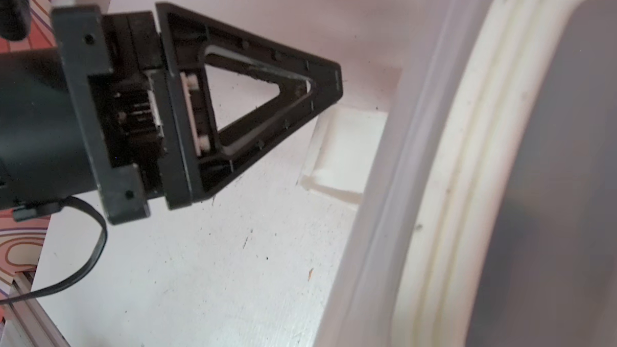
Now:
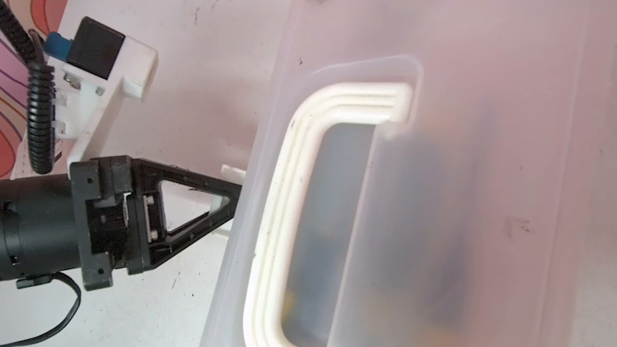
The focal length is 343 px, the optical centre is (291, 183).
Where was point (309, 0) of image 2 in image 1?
out of view
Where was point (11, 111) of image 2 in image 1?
hidden
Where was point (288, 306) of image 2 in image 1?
[475, 318]
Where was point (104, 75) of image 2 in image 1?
moved
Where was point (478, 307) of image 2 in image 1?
out of view
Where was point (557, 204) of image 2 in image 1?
out of view
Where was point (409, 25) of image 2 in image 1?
out of view
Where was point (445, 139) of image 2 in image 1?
out of view
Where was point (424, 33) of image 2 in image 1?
out of view
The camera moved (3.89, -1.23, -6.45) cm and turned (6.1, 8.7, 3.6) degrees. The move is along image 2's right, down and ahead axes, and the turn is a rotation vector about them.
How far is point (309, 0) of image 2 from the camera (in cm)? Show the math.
In image 1: out of view, so can't triangulate
Depth: about 17.7 cm
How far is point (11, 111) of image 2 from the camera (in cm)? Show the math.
In image 1: hidden, so can't triangulate
Depth: about 57.8 cm
